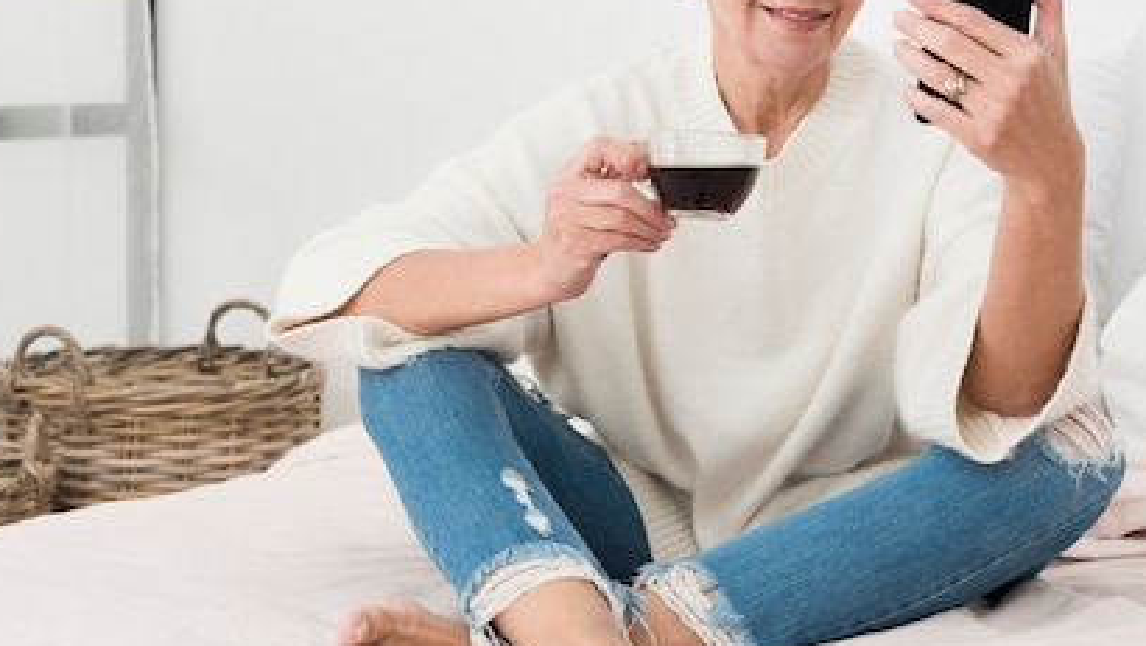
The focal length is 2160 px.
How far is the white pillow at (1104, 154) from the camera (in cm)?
277.3
